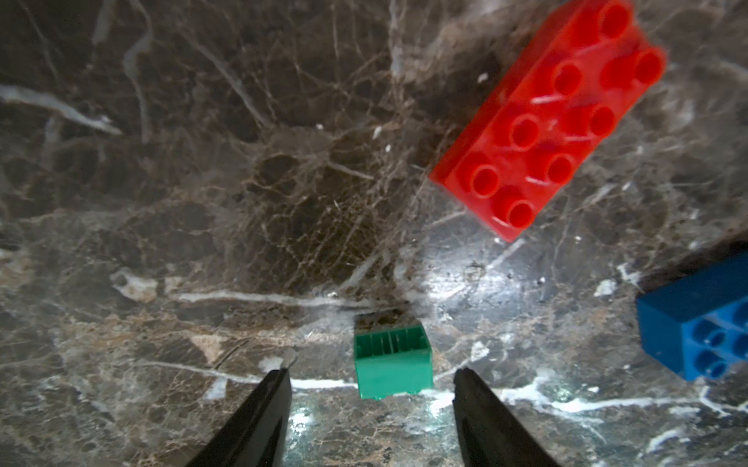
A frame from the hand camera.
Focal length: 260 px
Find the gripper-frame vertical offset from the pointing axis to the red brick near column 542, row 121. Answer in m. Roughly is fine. Move the gripper 0.08 metres up.
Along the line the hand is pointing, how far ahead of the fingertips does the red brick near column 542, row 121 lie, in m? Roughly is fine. 0.02 metres in the pointing direction.
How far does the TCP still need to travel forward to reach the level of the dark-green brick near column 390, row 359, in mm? The dark-green brick near column 390, row 359: 10 millimetres.
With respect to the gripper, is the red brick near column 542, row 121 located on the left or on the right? Right.
